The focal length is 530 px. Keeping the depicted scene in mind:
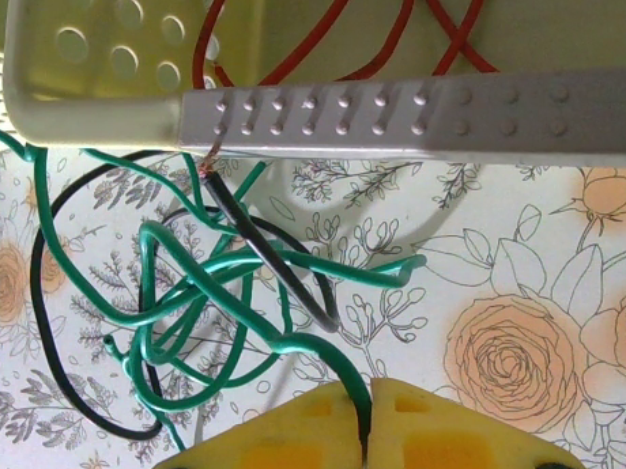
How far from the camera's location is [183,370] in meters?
0.210

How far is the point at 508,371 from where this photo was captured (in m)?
0.147

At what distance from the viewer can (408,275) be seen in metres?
0.164

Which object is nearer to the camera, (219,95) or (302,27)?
(219,95)

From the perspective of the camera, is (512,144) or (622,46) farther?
(622,46)

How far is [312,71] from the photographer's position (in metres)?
0.182

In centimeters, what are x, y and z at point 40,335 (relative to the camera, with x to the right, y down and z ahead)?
(-13.3, 4.9, 27.2)

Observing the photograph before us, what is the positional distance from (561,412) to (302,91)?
0.112m

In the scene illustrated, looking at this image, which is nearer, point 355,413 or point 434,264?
point 355,413

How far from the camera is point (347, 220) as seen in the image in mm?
177

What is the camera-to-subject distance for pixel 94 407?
0.247 metres

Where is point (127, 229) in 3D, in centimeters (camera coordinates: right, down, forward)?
(-8.0, -0.3, 23.8)

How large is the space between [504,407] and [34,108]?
144 millimetres

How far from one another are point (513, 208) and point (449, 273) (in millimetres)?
27

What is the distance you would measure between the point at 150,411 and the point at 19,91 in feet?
0.460

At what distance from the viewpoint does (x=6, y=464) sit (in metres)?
0.284

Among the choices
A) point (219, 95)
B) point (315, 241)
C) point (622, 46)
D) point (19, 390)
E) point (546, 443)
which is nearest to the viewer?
point (546, 443)

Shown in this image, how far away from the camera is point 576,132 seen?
0.207 feet

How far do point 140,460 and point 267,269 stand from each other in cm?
10.3

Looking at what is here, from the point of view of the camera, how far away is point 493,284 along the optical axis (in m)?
0.150

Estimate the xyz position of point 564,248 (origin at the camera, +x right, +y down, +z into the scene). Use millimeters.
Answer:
(68, 4, 139)

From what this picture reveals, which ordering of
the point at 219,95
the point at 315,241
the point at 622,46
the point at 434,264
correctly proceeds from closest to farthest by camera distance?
1. the point at 219,95
2. the point at 622,46
3. the point at 434,264
4. the point at 315,241

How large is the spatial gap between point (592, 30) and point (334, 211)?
0.310 ft
